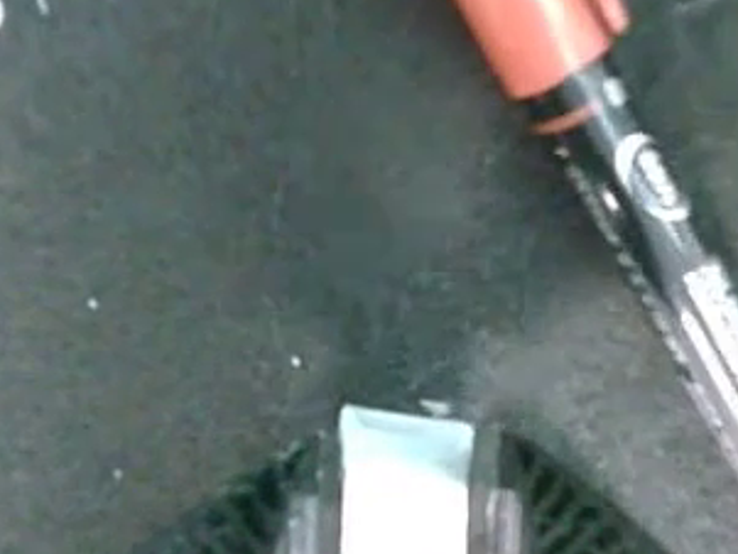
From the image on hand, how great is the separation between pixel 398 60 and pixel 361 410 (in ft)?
0.152

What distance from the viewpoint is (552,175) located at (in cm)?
14.0

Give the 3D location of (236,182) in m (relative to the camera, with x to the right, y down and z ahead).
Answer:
(-0.017, -0.012, 0.141)

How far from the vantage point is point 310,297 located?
14.5 centimetres

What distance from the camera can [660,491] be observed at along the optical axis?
15.2 cm

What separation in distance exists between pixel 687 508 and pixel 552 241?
0.143 feet

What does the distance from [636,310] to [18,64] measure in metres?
0.083

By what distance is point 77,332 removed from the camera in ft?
0.478

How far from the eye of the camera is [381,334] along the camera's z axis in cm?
14.6

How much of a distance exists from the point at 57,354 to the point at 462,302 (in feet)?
0.173

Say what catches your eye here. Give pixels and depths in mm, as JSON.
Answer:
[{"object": "slim pen", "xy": [633, 204], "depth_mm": 131}]

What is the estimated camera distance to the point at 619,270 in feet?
0.470

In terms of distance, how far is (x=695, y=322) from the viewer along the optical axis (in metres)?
0.135

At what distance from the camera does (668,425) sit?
0.149m

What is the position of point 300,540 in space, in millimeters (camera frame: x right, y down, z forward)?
(-7, 28, 118)
